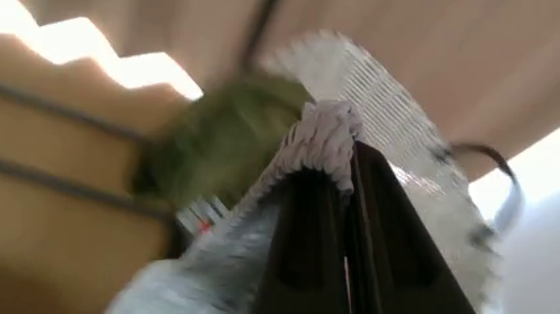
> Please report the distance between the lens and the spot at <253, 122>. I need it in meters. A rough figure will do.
0.38 meters
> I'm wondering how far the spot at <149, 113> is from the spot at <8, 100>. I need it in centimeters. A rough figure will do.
26 centimeters
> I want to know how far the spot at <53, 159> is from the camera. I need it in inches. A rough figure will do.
33 inches
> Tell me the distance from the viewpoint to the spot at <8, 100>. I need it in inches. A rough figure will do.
34 inches
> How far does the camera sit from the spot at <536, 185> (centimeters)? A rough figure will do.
98 centimeters
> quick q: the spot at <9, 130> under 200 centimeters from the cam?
yes
